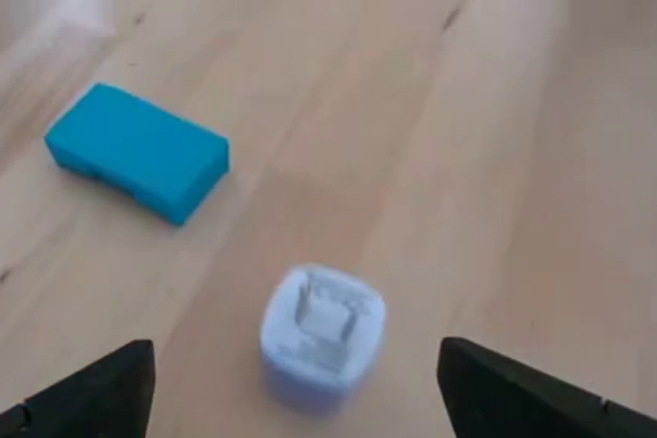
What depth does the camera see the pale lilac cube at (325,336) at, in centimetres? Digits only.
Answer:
12.6
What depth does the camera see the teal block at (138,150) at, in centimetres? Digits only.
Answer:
18.4
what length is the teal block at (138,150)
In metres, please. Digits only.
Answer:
0.065
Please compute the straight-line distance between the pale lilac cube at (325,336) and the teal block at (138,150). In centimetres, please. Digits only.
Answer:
10.4
